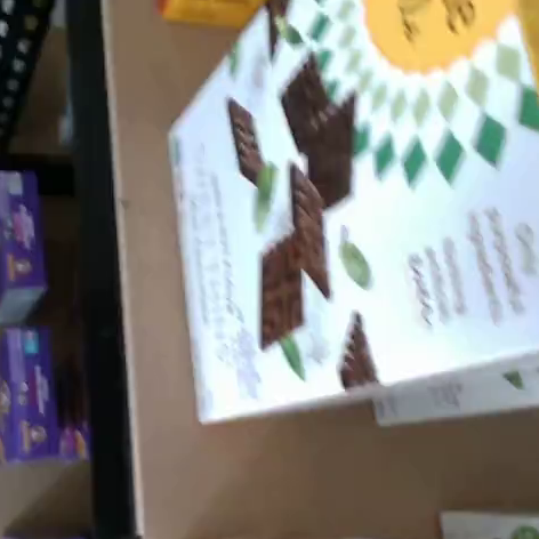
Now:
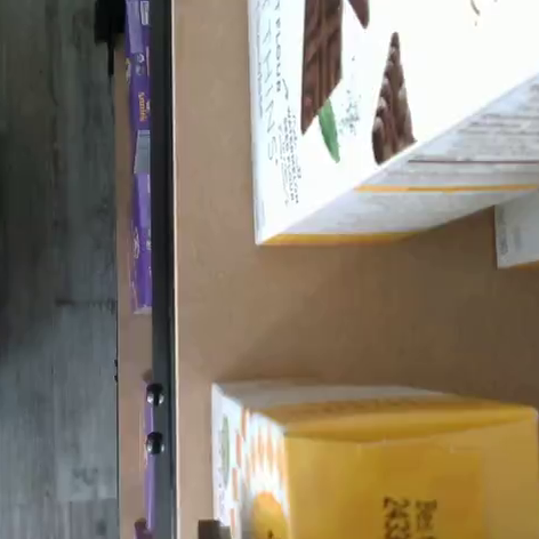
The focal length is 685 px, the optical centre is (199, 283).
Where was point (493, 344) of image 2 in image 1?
[382, 489]
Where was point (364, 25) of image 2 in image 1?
[328, 299]
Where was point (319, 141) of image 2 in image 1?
[281, 361]
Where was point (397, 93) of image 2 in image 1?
[362, 350]
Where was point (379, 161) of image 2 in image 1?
[347, 388]
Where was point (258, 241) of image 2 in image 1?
[204, 419]
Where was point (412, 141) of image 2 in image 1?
[376, 380]
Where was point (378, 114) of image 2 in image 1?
[345, 360]
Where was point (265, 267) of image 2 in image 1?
[210, 443]
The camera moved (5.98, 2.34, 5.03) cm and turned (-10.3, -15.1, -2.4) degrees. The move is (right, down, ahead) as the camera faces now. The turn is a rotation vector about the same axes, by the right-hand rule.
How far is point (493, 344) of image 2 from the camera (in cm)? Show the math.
In image 1: (382, 489)
Lens distortion: small
Without the rotation = (382, 489) rotated by (10.3, 15.1, 2.4) degrees = (576, 387)
Disparity in x = 576 - 493 = 83 px
Pixels from centre = 576 - 199 = 377 px
Depth = (focal length × move right - pixels from centre × move ahead) / disparity = (685 × 5.98 - 377 × 5.03) / 83 = (4096.3 - 1896.31) / 83 = 2199.99 / 83 = 26.5 cm
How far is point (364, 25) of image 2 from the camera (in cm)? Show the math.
In image 1: (328, 299)
Lens distortion: small
Without the rotation = (328, 299) rotated by (10.3, 15.1, 2.4) degrees = (535, 180)
Disparity in x = 535 - 364 = 171 px
Pixels from centre = 535 - 199 = 336 px
Depth = (focal length × move right - pixels from centre × move ahead) / disparity = (685 × 5.98 - 336 × 5.03) / 171 = (4096.3 - 1690.08) / 171 = 2406.22 / 171 = 14.1 cm
